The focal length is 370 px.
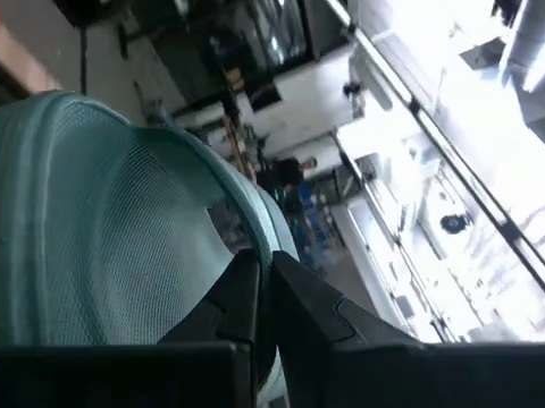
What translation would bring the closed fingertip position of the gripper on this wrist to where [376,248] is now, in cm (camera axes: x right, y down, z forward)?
(135.6, 57.3, 492.8)

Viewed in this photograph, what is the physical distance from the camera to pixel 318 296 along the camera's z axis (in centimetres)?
7.6

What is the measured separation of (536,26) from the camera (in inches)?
78.62

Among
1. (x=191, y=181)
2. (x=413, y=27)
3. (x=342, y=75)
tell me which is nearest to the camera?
(x=191, y=181)

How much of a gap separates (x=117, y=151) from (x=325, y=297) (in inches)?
3.76

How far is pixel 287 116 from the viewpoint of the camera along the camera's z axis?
17.220ft

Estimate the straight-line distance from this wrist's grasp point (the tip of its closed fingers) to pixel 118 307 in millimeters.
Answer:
58

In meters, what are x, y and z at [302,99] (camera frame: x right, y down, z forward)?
(0.409, -1.474, 5.237)

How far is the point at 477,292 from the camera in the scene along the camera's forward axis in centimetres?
424.2

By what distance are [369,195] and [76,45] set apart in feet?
12.634

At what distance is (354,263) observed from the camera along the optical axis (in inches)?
198.31

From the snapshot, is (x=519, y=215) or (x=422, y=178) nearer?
(x=519, y=215)

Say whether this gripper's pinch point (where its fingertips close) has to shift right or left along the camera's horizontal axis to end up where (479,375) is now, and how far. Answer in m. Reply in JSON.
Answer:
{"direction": "right", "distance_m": 0.020}

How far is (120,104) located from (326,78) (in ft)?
9.996

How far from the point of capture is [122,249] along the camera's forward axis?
0.133 metres

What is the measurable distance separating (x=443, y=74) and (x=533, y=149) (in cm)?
132.2

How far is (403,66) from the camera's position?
12.578 ft

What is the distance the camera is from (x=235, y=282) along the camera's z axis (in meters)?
0.081

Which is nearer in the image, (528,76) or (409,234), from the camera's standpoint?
(528,76)

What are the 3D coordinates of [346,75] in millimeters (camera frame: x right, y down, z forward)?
(1034, -1818, 5308)

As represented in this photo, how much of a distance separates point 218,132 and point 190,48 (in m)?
1.529

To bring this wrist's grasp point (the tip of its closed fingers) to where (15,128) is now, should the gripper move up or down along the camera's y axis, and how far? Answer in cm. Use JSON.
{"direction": "up", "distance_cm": 3.7}

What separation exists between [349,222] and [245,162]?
2.048 metres

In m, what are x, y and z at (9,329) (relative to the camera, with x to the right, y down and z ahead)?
(-0.053, 0.026, 0.070)

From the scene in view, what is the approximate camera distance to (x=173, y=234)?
0.153 metres

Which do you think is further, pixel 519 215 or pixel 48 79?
pixel 519 215

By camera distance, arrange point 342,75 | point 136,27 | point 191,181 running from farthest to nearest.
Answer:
point 342,75
point 136,27
point 191,181
